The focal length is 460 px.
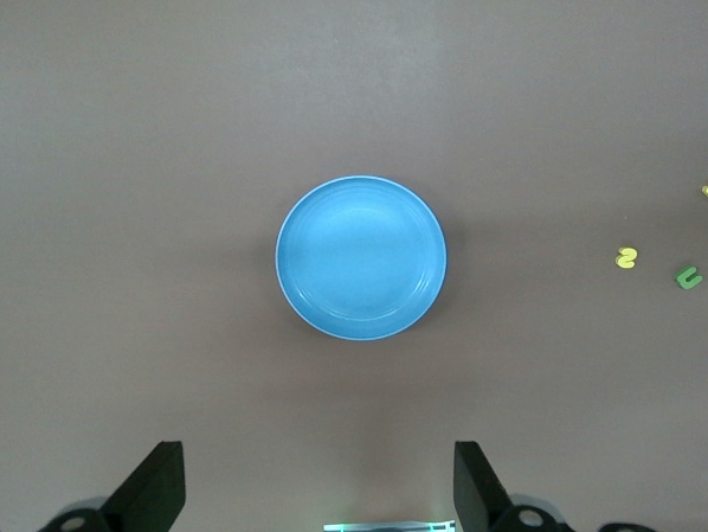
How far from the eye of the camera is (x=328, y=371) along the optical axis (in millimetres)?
596

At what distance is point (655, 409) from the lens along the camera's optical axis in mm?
603

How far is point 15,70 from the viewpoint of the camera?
19.87 inches

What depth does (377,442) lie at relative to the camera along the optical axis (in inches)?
24.52

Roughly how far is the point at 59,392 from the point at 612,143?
762 millimetres

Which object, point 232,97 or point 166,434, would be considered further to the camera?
point 166,434

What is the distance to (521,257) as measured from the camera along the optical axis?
0.551 metres

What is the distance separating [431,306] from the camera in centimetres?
56.9

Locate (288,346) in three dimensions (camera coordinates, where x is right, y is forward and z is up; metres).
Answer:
(-0.085, 0.588, -0.104)

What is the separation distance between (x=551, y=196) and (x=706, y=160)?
17.3 cm

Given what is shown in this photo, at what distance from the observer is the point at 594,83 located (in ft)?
1.638

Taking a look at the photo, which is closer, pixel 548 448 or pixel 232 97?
pixel 232 97

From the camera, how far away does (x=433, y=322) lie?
57.5 cm

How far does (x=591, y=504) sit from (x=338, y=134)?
61.7 centimetres

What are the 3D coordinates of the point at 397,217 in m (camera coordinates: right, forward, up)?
(0.050, 0.535, 0.056)

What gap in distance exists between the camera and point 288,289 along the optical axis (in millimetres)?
542

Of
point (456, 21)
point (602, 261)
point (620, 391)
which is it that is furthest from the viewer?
point (620, 391)

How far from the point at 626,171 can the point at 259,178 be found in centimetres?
41.9

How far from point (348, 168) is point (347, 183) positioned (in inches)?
0.90

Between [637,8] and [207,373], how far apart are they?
25.43 inches

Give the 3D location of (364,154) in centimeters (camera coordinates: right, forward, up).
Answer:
(1.1, 52.4, 12.6)

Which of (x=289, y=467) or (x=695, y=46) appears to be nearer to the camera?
(x=695, y=46)

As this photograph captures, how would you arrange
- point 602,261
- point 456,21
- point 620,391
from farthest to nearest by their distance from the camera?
1. point 620,391
2. point 602,261
3. point 456,21
